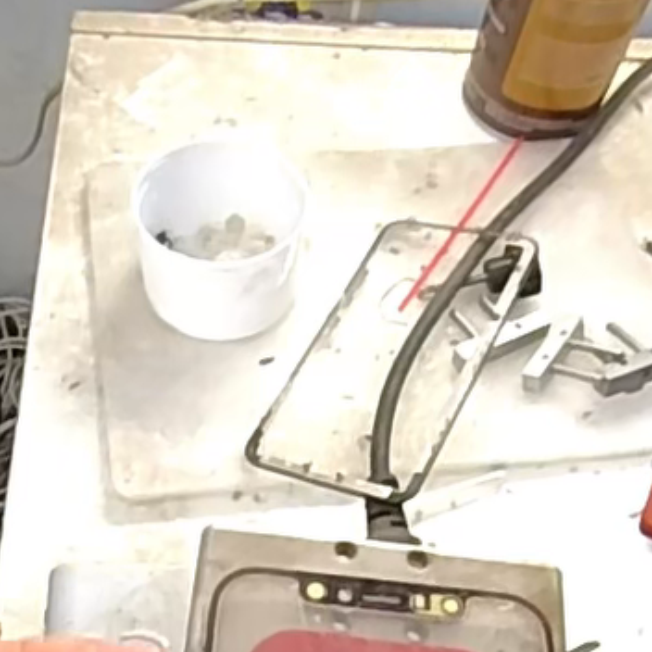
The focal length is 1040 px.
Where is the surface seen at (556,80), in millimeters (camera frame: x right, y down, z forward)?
(103, -110, 490)

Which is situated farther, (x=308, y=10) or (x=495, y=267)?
(x=308, y=10)

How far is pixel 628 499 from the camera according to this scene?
405 millimetres

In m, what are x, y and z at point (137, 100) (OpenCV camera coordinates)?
(-0.090, -0.107, 0.497)

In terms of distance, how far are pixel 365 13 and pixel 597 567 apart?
0.988ft

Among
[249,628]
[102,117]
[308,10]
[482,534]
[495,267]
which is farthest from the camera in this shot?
[308,10]

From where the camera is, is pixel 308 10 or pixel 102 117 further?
pixel 308 10

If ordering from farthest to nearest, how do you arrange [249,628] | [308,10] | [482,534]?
[308,10], [482,534], [249,628]

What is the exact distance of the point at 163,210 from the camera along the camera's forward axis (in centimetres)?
42.5

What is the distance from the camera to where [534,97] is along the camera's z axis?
495 mm

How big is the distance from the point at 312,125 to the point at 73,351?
0.168 meters

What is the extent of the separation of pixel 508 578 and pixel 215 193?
25.5 centimetres

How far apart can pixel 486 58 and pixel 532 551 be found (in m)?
0.231

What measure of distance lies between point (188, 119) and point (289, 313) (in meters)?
0.127

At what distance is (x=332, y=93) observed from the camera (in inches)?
20.35

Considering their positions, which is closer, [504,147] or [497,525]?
[497,525]

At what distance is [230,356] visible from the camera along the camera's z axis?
1.344 ft

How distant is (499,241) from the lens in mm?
444

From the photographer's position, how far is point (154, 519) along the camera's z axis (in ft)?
1.224

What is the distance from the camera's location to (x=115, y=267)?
0.429 m

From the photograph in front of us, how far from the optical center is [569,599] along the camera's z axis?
379 mm

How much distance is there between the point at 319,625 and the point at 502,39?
0.342m

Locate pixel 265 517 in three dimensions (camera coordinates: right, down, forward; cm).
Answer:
(-2.2, 7.0, 37.7)
